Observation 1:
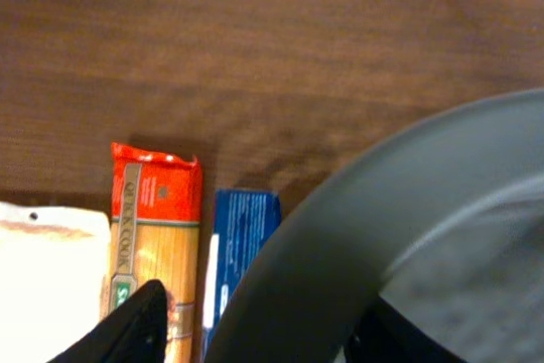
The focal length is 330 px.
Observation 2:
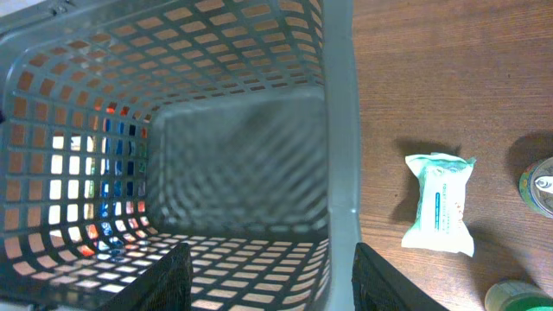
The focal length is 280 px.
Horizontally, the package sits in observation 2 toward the right.
